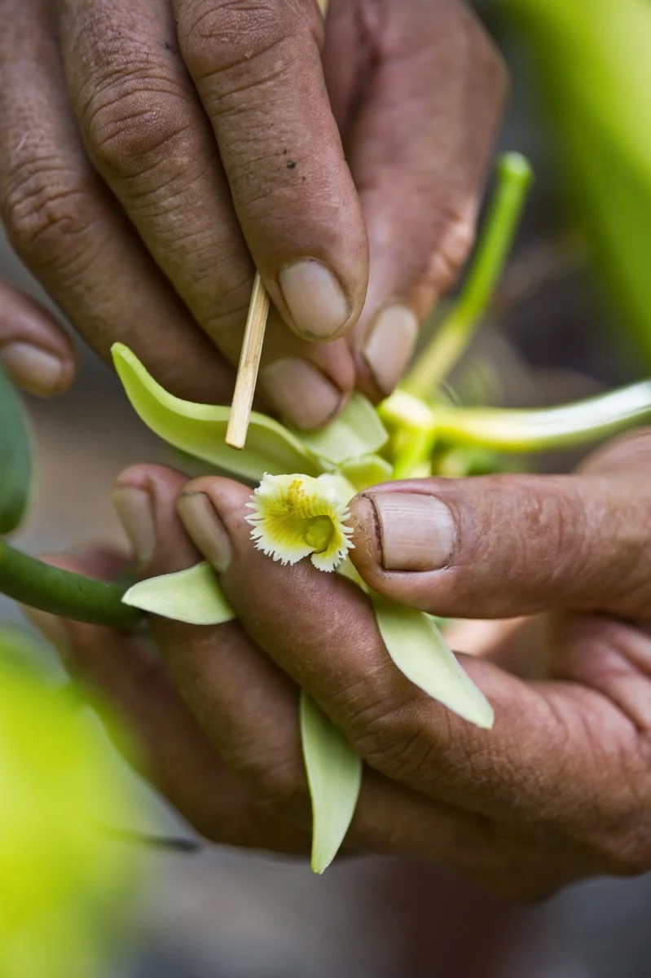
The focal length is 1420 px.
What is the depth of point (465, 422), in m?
0.256
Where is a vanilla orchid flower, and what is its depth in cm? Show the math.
Location: (296, 536)
Endpoints: (120, 344), (347, 830)
Apparent span = √((347 - 120)² + (830 - 344)²) = 536 px
Actual span ≈ 7.9 cm
Distance from the camera = focal length · actual span / apparent span = 1420 · 7.9 / 536 = 20.9 cm
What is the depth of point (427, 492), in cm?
20.8
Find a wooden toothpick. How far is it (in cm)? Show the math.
Location: (248, 366)
Endpoints: (234, 446), (257, 272)
Apparent span = √((257 - 234)² + (446 - 272)²) = 176 px
Actual span ≈ 2.6 cm
Distance from the camera = focal length · actual span / apparent span = 1420 · 2.6 / 176 = 21.0 cm
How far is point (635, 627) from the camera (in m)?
0.246
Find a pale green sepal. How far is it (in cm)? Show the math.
Location: (211, 427)
Endpoints: (116, 368), (318, 474)
Apparent span = √((318 - 116)² + (474 - 368)²) = 228 px
Actual span ≈ 3.5 cm
Distance from the camera = focal length · actual span / apparent span = 1420 · 3.5 / 228 = 21.8 cm
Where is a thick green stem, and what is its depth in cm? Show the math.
Location: (476, 278)
Endpoints: (425, 395), (525, 160)
Apparent span = √((525 - 425)² + (395 - 160)²) = 255 px
Actual span ≈ 4.9 cm
Distance from the camera = focal length · actual span / apparent span = 1420 · 4.9 / 255 = 27.3 cm
